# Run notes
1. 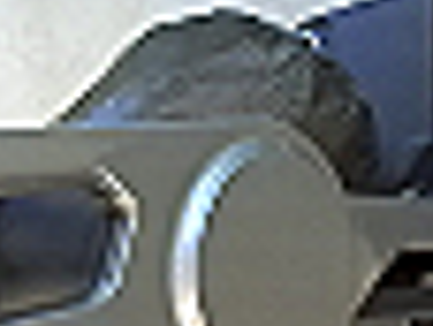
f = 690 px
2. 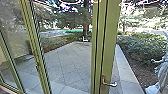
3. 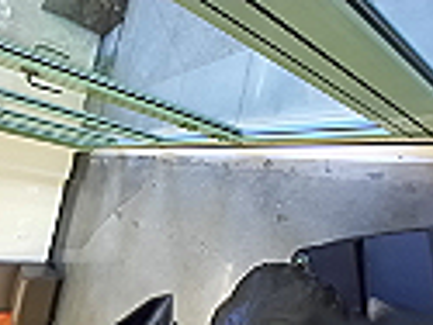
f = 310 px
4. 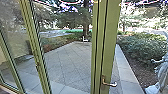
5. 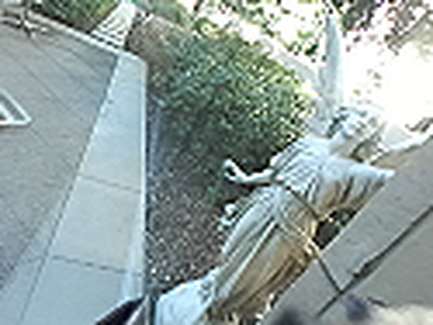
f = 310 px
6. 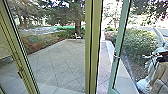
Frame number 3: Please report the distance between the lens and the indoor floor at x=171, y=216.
about 217.1 cm

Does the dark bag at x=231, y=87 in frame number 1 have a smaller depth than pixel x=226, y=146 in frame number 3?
yes

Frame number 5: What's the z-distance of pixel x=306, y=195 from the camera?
about 109.0 cm

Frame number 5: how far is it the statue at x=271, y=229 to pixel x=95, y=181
about 119.8 cm

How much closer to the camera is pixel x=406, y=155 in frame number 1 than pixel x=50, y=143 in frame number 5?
112.2 cm

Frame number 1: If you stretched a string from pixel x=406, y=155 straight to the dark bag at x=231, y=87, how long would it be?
about 23.5 cm

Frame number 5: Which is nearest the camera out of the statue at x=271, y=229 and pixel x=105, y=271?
the statue at x=271, y=229

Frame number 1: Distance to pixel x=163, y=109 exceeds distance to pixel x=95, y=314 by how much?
about 30.9 cm

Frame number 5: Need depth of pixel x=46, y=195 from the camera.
about 161.9 cm

